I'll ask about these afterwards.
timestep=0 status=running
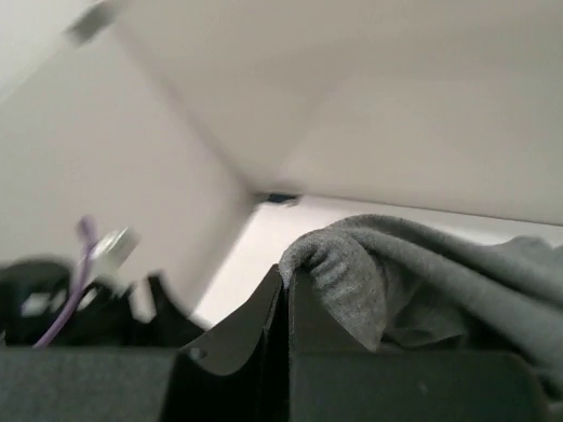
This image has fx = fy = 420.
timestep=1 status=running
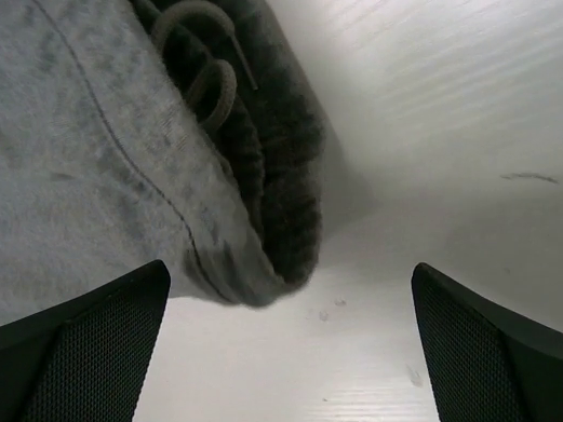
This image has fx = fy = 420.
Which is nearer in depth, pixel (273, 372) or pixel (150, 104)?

pixel (150, 104)

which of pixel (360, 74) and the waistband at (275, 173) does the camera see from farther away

the waistband at (275, 173)

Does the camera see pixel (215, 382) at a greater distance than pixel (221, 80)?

yes

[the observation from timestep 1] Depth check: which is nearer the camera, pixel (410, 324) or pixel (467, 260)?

pixel (467, 260)

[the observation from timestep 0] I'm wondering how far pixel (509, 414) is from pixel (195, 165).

1031 mm

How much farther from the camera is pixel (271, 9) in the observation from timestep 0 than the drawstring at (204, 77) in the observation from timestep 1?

432 mm

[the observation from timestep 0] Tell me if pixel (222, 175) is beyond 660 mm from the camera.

yes

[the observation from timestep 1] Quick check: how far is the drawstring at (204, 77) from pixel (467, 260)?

119 mm

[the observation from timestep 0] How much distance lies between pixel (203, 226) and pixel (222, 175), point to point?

140 mm

